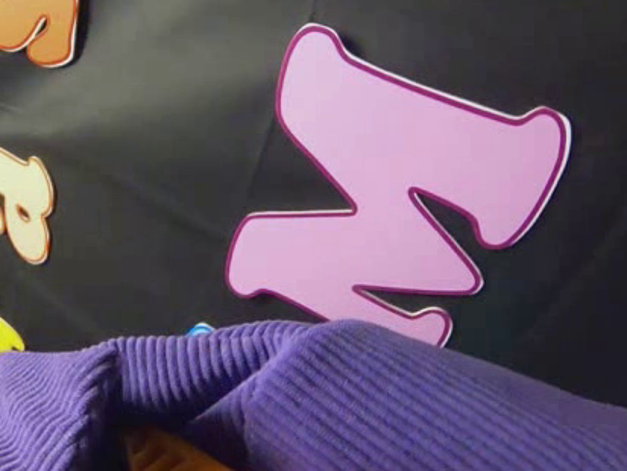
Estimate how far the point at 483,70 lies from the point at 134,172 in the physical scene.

43.8 cm

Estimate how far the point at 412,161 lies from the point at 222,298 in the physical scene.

30.1 cm

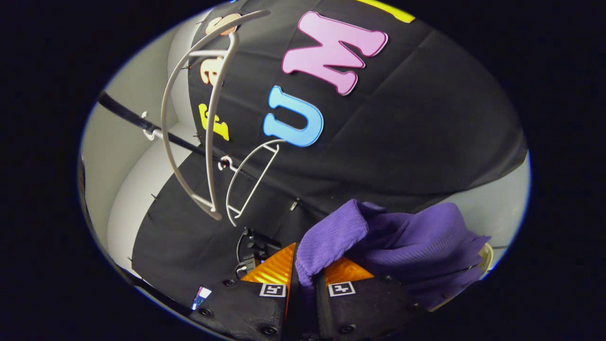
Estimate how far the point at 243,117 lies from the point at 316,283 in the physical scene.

83.8 cm

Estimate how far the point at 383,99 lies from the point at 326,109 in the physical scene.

21.4 cm

